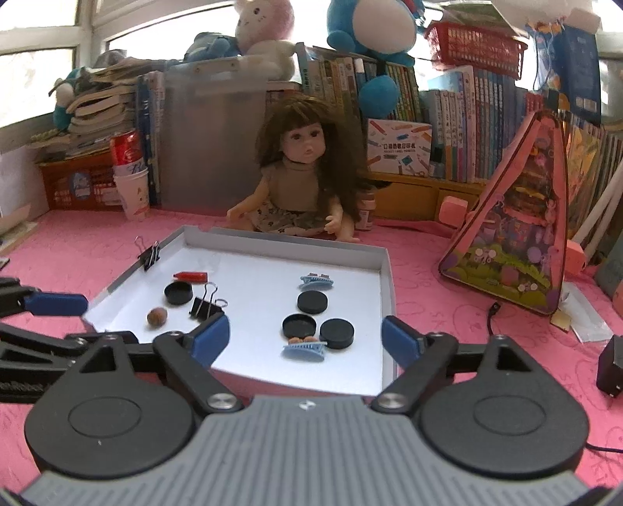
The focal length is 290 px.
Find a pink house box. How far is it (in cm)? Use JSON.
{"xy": [507, 252], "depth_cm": 30.7}
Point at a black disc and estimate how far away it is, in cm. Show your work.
Location: (297, 325)
Endpoints: (282, 326), (316, 325)
Size in pixels = √((316 - 282)² + (326 - 325)²) = 34 px
Actual size ≈ 3.4 cm
Depth = focal length · actual size / size in pixels = 290 · 3.4 / 34 = 29.0 cm
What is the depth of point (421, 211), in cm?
50.6
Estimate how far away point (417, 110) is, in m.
0.489
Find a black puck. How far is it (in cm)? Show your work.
Location: (336, 331)
Endpoints: (319, 333), (353, 333)
Size in pixels = 353 - 319 = 34 px
Actual size ≈ 3.2 cm
Depth = focal length · actual size / size in pixels = 290 · 3.2 / 34 = 27.3 cm
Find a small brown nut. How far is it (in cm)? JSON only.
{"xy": [156, 317], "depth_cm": 26.5}
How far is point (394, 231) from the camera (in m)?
0.496
